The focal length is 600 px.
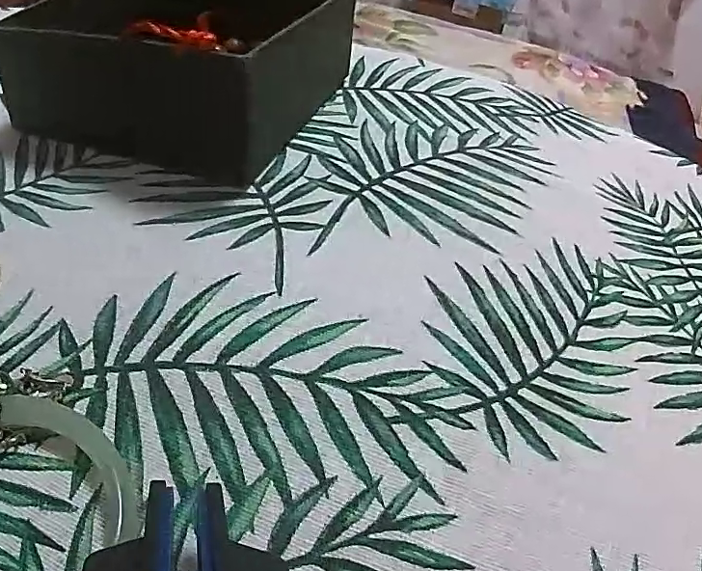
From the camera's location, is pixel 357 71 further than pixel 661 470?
Yes

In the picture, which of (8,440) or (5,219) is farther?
(5,219)

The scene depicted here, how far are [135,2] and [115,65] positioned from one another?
12.8 cm

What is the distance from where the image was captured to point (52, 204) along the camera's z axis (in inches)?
8.25

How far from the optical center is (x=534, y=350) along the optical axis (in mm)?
192

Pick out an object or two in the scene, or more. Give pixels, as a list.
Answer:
- jade bangle [3, 511]

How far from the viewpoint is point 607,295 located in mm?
220

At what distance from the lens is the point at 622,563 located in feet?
0.465

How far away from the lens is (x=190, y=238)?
20.4cm

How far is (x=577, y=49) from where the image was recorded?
1.921m

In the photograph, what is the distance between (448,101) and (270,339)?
0.199m

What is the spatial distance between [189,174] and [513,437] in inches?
6.17

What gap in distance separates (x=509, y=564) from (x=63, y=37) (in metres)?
0.237

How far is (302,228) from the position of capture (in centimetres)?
21.7

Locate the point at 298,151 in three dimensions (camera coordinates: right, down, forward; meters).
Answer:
(-0.021, -0.058, 0.255)

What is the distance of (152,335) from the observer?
171 mm

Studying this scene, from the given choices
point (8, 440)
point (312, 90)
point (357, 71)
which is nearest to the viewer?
point (8, 440)

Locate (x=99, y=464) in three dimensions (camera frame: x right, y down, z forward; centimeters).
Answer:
(-6.3, 4.5, 13.6)
